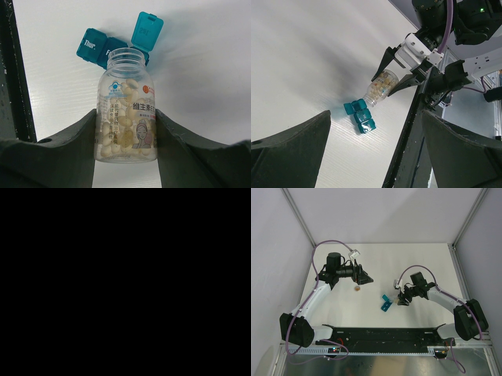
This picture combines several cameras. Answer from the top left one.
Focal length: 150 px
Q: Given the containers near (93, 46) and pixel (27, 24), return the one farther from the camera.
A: Pixel (27, 24)
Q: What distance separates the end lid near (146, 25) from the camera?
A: 0.169 meters
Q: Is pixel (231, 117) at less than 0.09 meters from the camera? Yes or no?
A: No
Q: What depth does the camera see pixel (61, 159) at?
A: 0.063 meters
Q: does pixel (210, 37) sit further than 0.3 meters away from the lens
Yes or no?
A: No
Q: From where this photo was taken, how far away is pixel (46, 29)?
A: 0.224 meters
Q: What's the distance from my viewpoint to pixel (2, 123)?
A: 0.230 meters
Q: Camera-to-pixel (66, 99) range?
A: 0.223 meters
